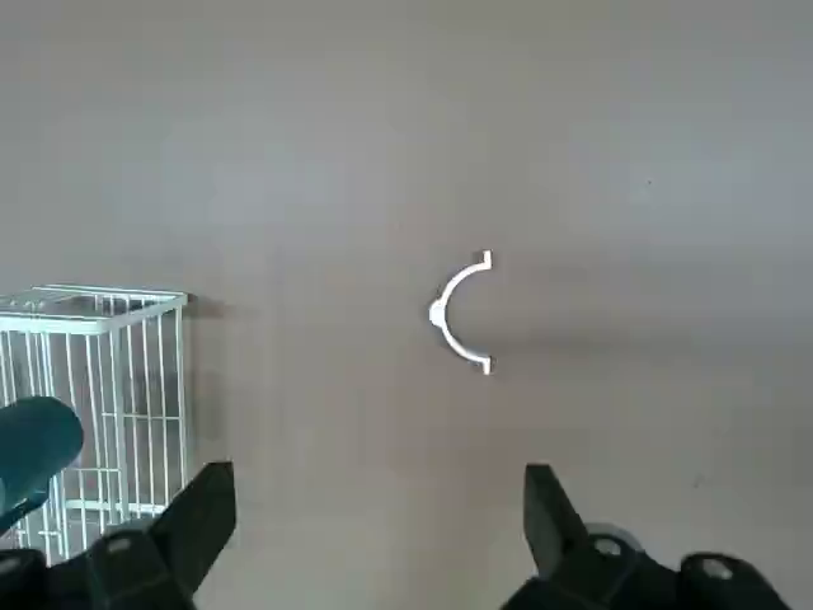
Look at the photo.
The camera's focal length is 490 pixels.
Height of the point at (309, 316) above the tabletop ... 0.0cm
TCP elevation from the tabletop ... 46.4cm
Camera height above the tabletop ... 60.9cm
